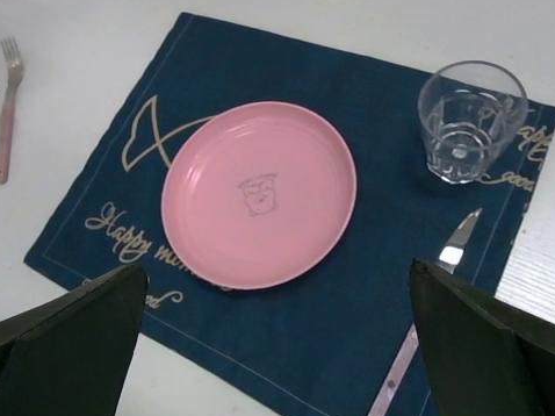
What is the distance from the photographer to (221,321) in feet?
1.446

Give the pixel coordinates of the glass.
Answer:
(474, 120)

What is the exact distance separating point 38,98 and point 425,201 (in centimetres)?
51.0

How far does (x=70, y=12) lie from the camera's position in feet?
2.159

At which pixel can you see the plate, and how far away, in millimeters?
(259,193), 475 millimeters

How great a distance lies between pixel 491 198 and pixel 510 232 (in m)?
0.036

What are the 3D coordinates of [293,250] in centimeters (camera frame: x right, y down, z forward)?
(1.5, 4.1, 44.3)

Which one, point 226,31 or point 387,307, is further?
point 226,31

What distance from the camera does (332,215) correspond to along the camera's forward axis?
443 mm

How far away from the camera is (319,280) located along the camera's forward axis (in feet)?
1.411

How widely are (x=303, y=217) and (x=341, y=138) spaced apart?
0.281ft

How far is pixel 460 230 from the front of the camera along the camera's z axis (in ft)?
1.353

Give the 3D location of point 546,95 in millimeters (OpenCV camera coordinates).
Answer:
(264, -110, 439)

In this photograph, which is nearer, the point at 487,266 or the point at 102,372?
the point at 102,372

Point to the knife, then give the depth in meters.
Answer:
(389, 387), 0.381 meters

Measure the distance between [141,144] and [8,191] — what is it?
7.13 inches

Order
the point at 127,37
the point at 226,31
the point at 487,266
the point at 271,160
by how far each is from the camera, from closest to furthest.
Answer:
the point at 487,266, the point at 271,160, the point at 226,31, the point at 127,37

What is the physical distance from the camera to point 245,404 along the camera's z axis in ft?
1.342

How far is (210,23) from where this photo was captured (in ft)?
1.902

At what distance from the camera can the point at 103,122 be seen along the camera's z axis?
0.568 metres
